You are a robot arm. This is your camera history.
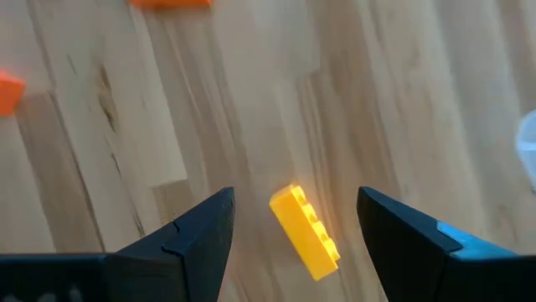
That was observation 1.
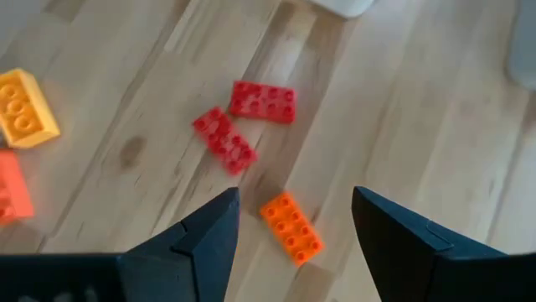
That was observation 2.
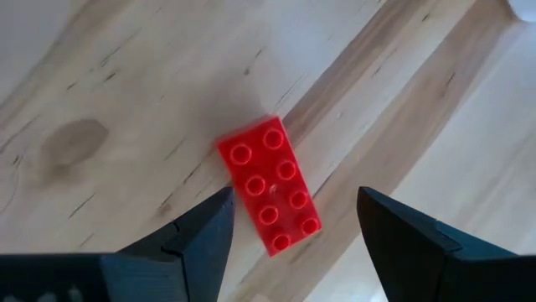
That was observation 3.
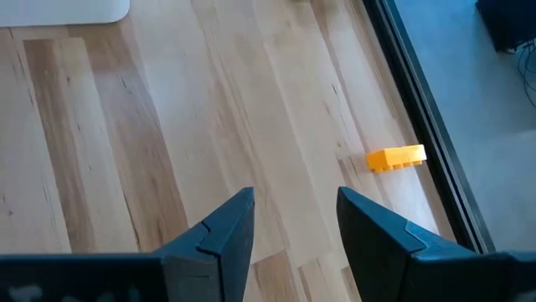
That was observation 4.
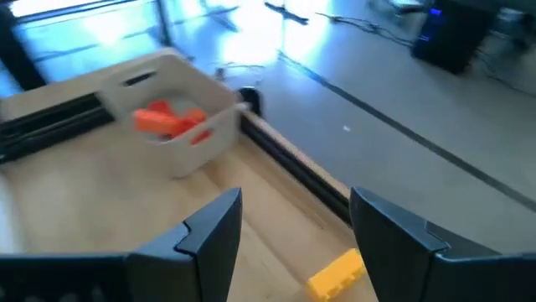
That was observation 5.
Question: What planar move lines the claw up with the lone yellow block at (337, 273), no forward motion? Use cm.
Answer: right: 5.5, then down: 15.8

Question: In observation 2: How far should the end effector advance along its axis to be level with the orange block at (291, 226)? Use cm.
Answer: 11.5

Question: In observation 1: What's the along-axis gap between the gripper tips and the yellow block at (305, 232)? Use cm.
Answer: 5.9

